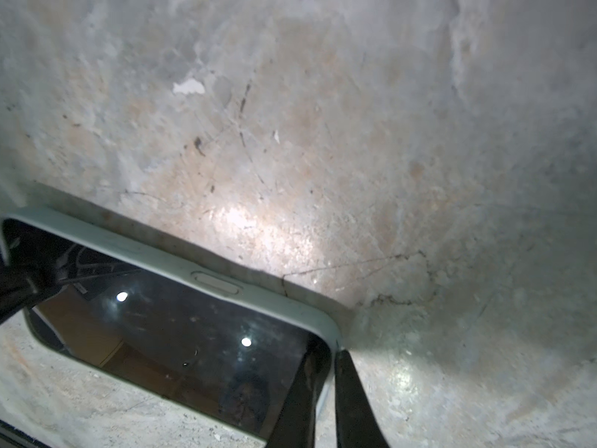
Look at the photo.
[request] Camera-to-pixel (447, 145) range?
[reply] 0.066 metres.
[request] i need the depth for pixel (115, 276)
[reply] 0.113 metres.
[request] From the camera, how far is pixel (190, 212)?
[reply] 0.101 metres.
